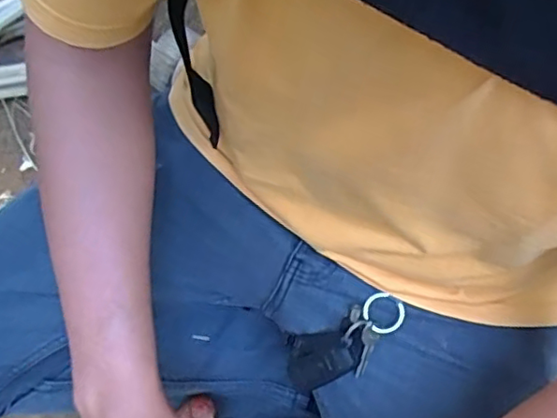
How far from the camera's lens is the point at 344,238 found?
1.486 feet

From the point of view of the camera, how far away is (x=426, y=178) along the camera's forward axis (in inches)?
12.80

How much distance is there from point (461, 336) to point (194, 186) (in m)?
0.255

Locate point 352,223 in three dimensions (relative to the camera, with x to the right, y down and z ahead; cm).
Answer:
(5.3, 1.0, 43.1)

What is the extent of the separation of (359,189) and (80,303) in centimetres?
19.6

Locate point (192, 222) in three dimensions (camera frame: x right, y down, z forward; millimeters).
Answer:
(-75, 12, 528)

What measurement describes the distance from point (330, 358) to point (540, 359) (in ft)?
0.571

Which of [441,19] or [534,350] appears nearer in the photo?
[441,19]

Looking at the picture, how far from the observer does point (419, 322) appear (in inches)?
19.26

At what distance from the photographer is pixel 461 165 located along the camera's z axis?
0.300m

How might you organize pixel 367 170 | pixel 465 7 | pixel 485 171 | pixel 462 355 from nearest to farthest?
pixel 465 7 < pixel 485 171 < pixel 367 170 < pixel 462 355

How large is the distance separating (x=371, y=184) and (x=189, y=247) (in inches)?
8.74

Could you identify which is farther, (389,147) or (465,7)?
(389,147)

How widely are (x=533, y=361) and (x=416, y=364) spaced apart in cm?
9.7

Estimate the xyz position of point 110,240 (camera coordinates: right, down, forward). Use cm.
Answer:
(-11.1, 2.1, 40.1)

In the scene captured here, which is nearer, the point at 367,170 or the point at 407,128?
the point at 407,128

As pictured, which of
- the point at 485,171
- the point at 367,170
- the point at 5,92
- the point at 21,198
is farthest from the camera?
the point at 5,92

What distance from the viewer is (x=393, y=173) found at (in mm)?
338

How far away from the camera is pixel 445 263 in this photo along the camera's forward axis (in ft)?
1.389

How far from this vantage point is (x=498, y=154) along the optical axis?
280 mm

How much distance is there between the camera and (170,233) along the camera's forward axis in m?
0.531

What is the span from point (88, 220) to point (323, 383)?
0.244 meters

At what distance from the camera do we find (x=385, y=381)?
0.496m
